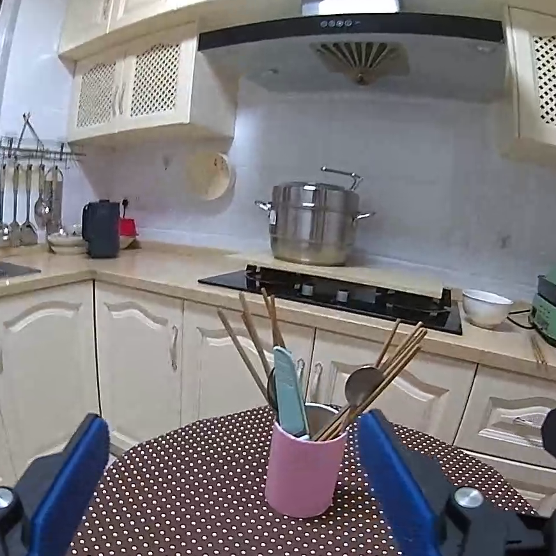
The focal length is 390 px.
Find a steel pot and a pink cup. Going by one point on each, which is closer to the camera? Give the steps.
Steel pot: pixel (311, 217), depth ≈ 110.1 cm
Pink cup: pixel (300, 468), depth ≈ 37.5 cm
Depths: 37.5 < 110.1
Closer to the camera: pink cup
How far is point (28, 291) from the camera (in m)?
1.100
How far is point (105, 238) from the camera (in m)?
1.494
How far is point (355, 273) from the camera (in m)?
1.109
